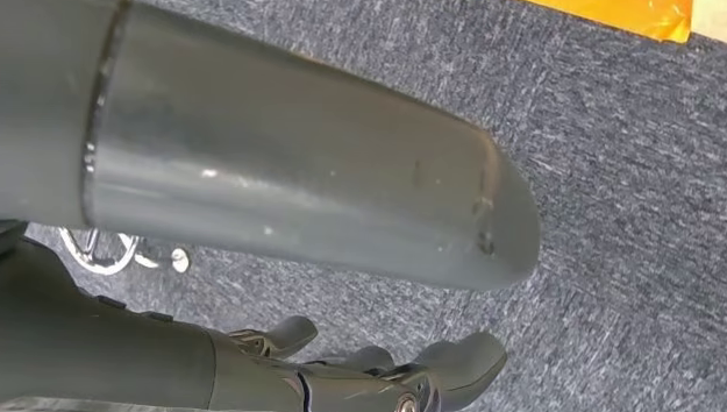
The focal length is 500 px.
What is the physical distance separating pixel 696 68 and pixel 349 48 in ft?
1.497

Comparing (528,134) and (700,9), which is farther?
(528,134)

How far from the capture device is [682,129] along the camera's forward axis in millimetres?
563

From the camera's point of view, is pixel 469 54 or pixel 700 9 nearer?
pixel 700 9

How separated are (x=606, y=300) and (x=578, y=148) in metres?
0.194

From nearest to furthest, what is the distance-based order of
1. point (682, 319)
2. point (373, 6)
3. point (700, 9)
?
point (700, 9) → point (682, 319) → point (373, 6)

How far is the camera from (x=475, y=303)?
710 millimetres

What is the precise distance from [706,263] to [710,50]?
0.770ft

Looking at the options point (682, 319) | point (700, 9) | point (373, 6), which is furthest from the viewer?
point (373, 6)

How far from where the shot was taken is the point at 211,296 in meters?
0.960

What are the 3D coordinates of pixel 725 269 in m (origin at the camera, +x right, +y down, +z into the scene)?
(0.405, 0.071, 0.550)

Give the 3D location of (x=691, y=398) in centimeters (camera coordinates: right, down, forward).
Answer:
(39.1, 22.9, 57.7)

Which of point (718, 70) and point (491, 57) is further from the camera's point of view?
point (491, 57)

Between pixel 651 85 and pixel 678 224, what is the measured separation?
0.162 meters

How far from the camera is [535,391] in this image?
675 mm

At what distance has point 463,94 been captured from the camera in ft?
2.268

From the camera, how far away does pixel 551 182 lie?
2.106ft

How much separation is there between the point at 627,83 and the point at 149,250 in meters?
0.860

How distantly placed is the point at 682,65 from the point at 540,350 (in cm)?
38.6

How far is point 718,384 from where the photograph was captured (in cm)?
56.1

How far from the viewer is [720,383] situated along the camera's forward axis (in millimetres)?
560

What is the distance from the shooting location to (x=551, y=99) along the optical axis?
633 millimetres

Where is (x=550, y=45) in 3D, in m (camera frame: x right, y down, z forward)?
(0.233, -0.198, 0.629)
